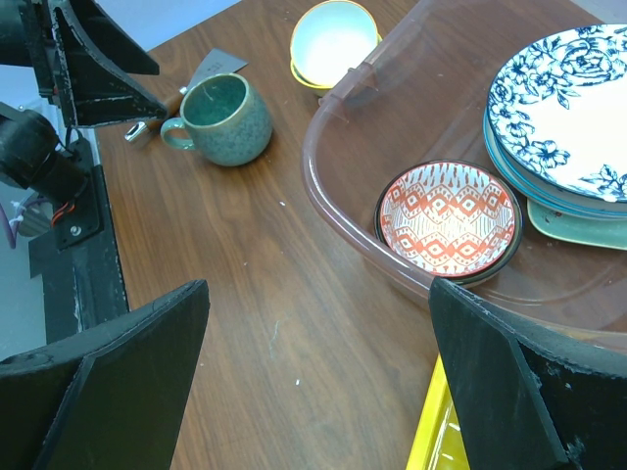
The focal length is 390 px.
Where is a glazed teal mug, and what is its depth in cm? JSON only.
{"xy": [218, 126], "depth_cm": 45.1}
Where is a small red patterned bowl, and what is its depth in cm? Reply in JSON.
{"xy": [447, 217], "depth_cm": 39.5}
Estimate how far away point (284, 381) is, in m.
0.388
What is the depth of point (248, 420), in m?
0.380
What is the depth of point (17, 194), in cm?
60.9
